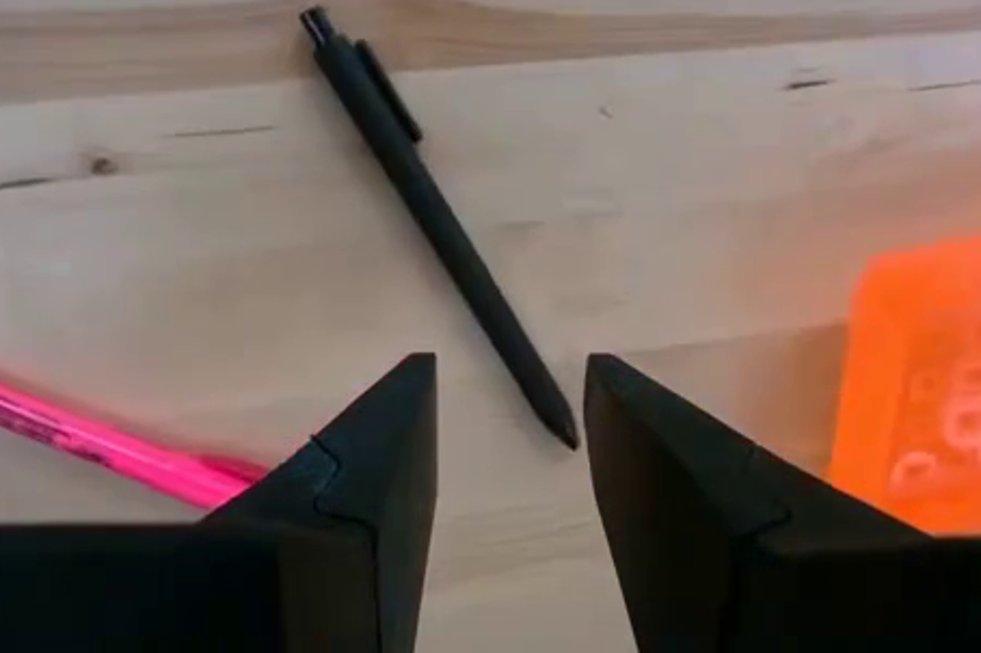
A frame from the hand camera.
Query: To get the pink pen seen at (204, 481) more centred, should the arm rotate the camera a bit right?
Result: No
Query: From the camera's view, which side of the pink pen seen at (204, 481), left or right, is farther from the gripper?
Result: Left
